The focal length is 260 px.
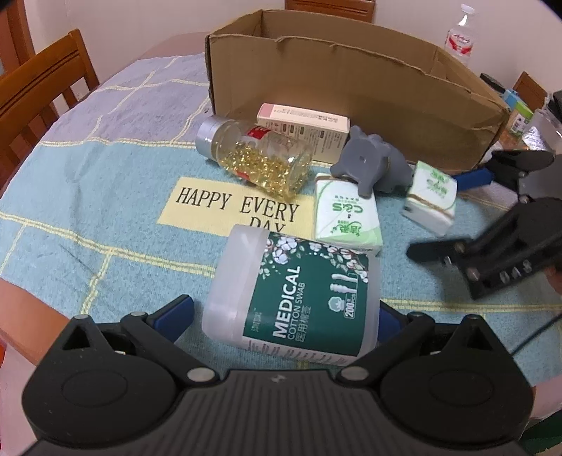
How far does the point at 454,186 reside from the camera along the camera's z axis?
0.206 metres

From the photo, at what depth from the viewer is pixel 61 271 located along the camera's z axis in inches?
6.18

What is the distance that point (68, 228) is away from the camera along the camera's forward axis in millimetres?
179

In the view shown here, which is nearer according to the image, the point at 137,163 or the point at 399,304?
the point at 399,304

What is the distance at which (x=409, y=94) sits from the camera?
0.178 m

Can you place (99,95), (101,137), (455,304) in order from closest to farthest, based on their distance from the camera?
(455,304)
(101,137)
(99,95)

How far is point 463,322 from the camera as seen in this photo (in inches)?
3.08

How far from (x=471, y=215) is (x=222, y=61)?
0.281m

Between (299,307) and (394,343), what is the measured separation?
52mm

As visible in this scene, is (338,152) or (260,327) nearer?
(260,327)

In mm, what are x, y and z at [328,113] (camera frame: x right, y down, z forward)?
(45, -110, 214)

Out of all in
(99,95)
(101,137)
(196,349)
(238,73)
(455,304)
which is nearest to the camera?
(196,349)

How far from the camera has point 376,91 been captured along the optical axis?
185 mm

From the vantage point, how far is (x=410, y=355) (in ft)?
0.234

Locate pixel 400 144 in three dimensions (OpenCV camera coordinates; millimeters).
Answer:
(122, -91, 228)

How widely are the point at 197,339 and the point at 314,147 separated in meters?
0.183

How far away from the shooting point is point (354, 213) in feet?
0.588

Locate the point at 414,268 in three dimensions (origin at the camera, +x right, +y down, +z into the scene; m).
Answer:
(0.104, 0.025, 0.179)

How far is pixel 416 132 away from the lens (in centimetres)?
21.1

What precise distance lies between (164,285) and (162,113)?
0.225 m

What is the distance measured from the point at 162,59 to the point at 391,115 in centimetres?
47.4

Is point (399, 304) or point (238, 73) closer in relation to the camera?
point (399, 304)

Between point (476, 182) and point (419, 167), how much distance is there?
0.208ft
